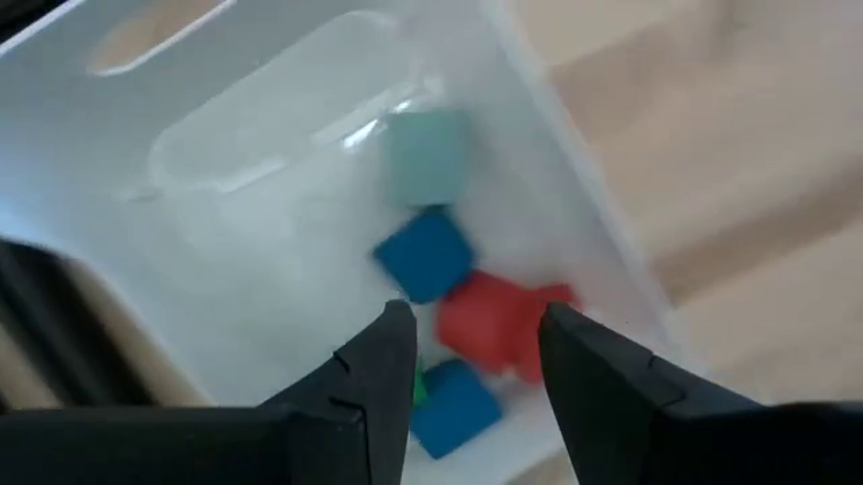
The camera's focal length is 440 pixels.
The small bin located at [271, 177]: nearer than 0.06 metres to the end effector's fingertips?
no
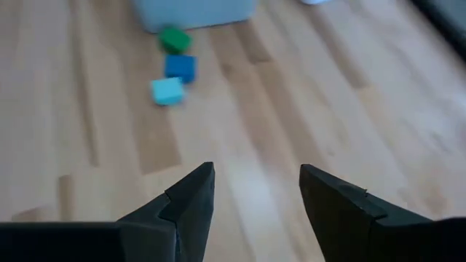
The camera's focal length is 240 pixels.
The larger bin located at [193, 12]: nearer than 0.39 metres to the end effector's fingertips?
yes
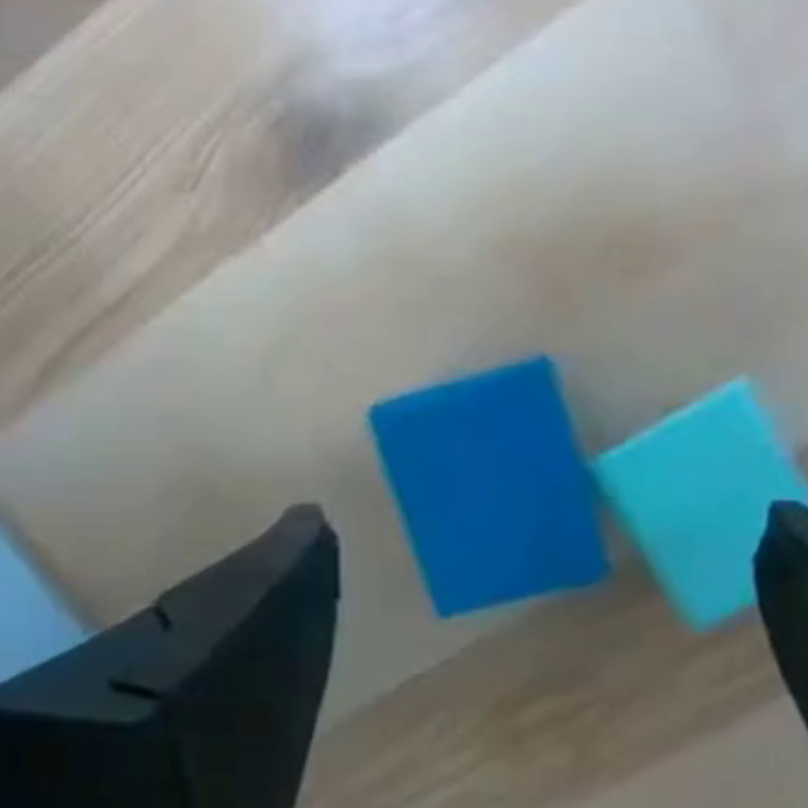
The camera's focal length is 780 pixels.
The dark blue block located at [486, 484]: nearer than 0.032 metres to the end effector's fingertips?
yes
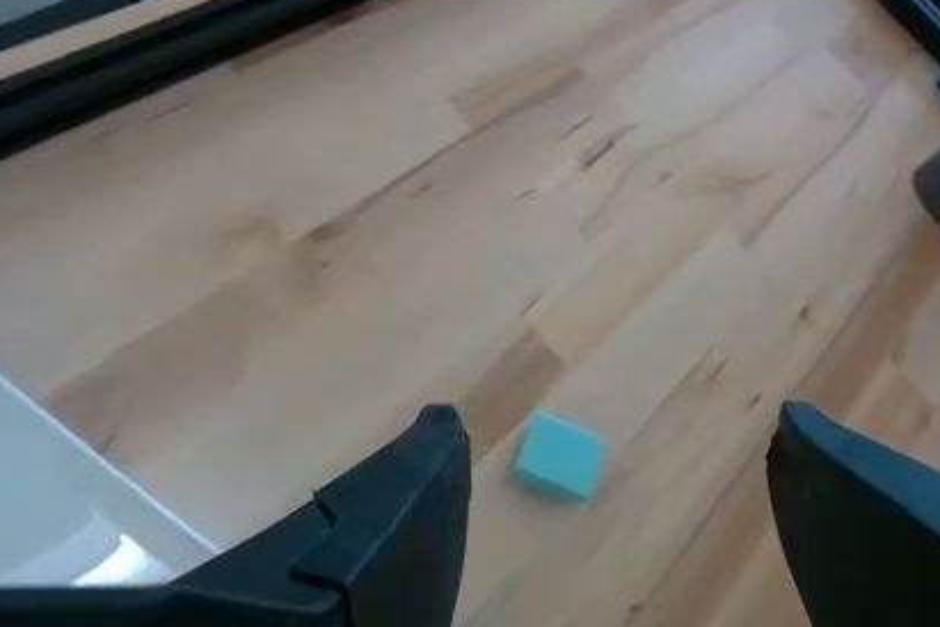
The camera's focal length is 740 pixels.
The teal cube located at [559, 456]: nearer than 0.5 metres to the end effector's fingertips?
yes
